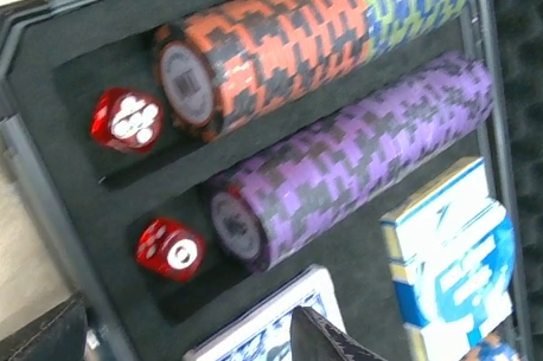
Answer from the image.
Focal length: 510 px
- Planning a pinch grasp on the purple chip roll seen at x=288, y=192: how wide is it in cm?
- About 3.5 cm.
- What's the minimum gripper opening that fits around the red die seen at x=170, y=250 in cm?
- About 2.3 cm.
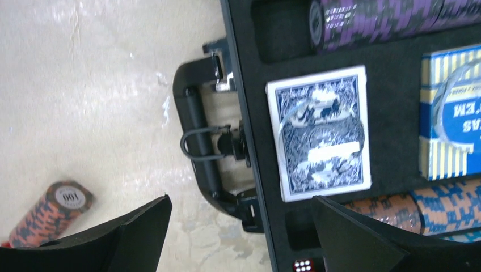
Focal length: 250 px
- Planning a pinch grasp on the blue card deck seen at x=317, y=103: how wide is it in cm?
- About 6.5 cm.
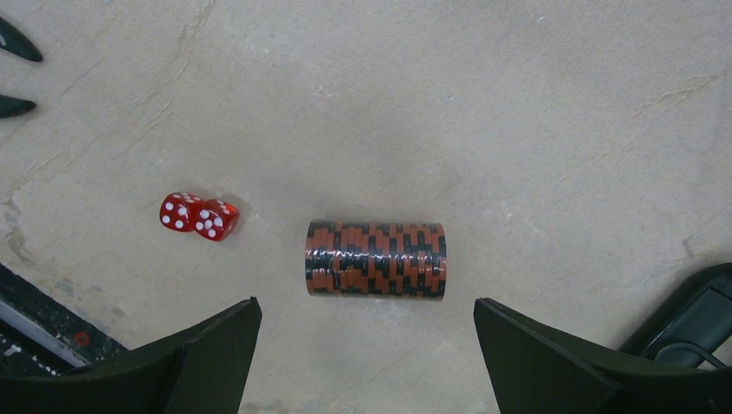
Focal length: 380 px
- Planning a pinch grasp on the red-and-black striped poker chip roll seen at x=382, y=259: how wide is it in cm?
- About 3.5 cm.
